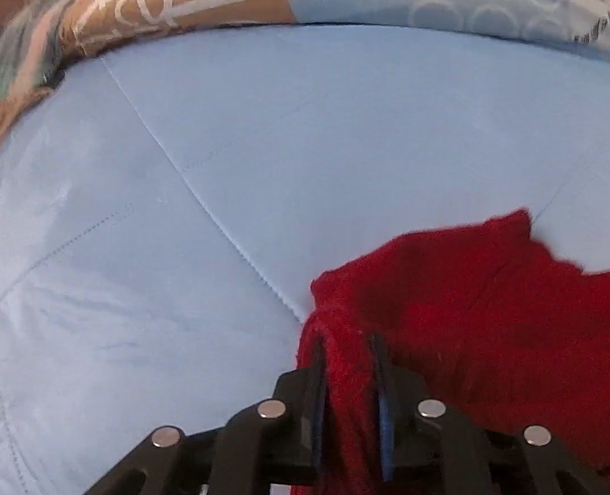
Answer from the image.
Q: So is the spot at (602,381) further from the camera than 25 centimetres, would you say? Reply YES or NO.
A: NO
Q: So is the spot at (557,410) further from the camera than 27 centimetres, would you say? Reply YES or NO.
A: NO
Q: So is the spot at (92,296) further from the camera than 50 centimetres, would you say? Reply YES or NO.
A: NO
